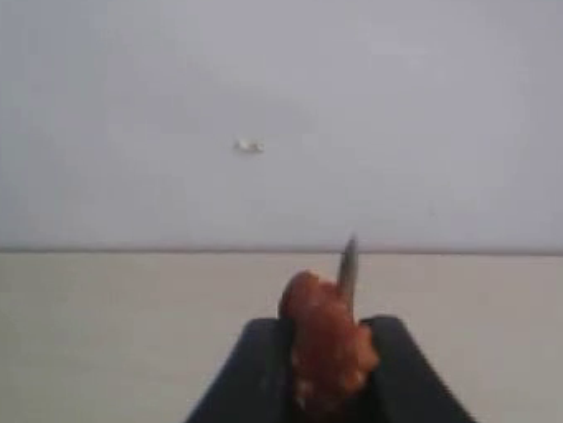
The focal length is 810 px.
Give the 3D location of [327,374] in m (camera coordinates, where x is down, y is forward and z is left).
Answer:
(0.020, 0.103, -0.006)

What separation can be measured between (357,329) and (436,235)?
1.350 feet

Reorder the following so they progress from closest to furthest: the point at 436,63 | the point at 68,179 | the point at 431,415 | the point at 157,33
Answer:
the point at 431,415 → the point at 436,63 → the point at 157,33 → the point at 68,179

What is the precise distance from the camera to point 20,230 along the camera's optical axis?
704 mm

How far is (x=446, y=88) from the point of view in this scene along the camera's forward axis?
15.16 inches

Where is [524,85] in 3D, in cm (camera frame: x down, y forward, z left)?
(-5.8, 36.6, -11.1)

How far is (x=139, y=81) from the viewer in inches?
17.90

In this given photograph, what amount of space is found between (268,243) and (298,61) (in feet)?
0.70

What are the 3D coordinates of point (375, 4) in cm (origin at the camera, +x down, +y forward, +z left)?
(-9.0, 34.8, -4.1)

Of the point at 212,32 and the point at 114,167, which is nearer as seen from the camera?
the point at 212,32

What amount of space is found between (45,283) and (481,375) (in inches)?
15.23

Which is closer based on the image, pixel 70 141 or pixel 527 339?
pixel 527 339

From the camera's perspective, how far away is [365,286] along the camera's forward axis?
0.54 meters

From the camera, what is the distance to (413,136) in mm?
427

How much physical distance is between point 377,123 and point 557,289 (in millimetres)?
151

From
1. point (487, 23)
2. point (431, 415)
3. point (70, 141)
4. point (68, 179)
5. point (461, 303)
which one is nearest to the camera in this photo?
point (431, 415)

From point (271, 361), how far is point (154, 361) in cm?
50.6

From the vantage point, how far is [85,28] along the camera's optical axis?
42.4 centimetres

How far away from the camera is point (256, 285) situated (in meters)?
0.58

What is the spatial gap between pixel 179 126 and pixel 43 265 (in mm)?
283

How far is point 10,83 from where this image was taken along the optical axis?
0.49 m

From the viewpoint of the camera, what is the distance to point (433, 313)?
19.86 inches

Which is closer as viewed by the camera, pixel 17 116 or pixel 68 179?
pixel 17 116
